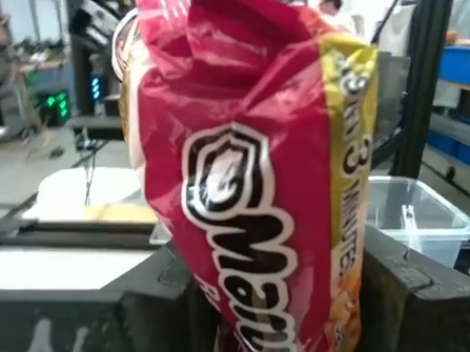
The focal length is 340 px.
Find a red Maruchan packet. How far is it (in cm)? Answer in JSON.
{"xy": [252, 173], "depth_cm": 5.5}
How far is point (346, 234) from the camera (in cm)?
6.2
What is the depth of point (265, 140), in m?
0.05
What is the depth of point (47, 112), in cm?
458.5
